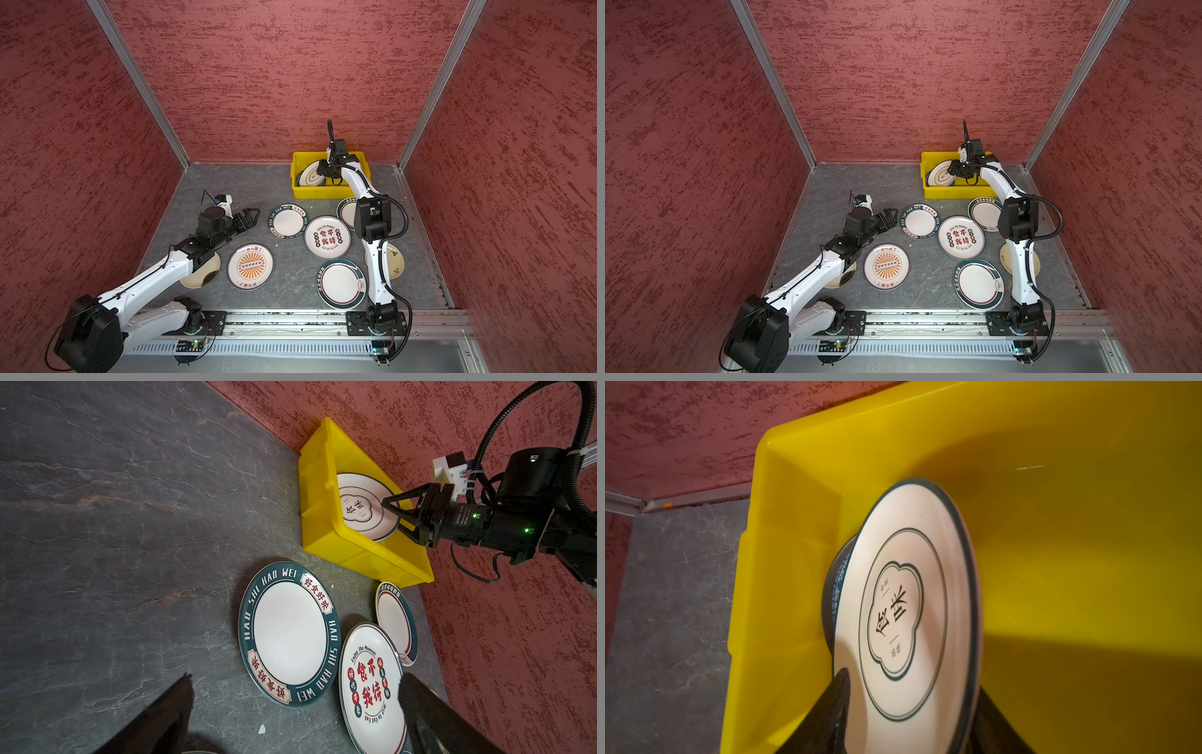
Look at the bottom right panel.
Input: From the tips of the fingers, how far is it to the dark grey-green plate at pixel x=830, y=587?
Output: Around 5.4 in
